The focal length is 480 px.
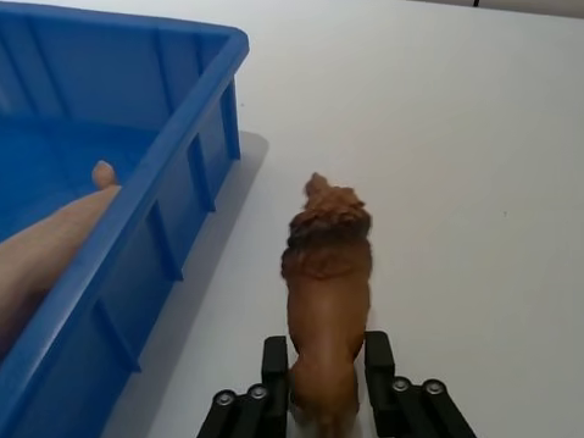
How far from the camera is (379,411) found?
142mm

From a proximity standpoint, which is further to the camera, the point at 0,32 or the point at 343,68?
the point at 343,68

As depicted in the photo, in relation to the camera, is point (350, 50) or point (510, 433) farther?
point (350, 50)

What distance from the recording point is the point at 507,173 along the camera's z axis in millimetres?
290

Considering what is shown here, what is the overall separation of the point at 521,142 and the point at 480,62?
100 millimetres

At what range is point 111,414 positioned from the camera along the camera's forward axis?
188mm

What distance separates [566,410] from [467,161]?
0.520 ft

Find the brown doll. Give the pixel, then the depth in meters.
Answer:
[327, 282], 0.172 meters

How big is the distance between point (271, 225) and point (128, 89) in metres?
0.122

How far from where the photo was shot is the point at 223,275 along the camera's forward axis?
9.39 inches

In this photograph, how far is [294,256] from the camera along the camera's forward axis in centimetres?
17.5

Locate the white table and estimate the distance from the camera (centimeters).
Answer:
[559, 154], 30.3 centimeters

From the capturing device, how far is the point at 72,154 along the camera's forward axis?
0.296m

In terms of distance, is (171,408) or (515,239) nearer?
(171,408)

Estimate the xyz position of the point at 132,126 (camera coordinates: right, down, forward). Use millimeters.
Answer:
(-102, -59, 311)

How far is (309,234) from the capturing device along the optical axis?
0.572 feet

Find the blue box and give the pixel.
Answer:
(174,195)

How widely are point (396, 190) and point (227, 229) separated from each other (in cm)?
10.1

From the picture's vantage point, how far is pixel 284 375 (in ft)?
0.505

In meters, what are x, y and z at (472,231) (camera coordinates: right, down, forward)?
(0.099, 0.007, 0.258)
